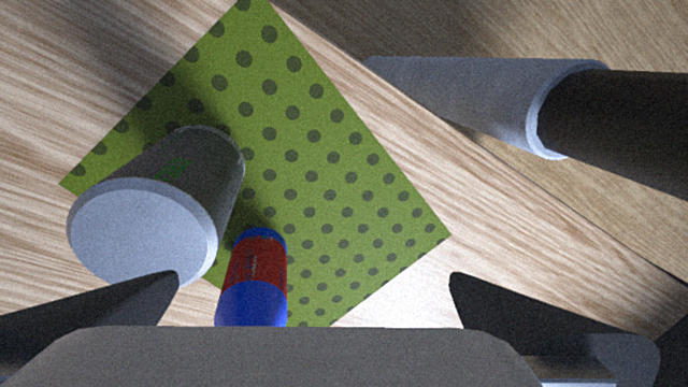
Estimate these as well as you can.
**Please report the distance between the lens and the bottle seen at (255,282).**
Approx. 21.8 cm.

**What's the depth to the can seen at (160,209)?**
Approx. 13.7 cm.

**distance from the can seen at (160,209) to the bottle seen at (255,282)?**
Approx. 10.1 cm.

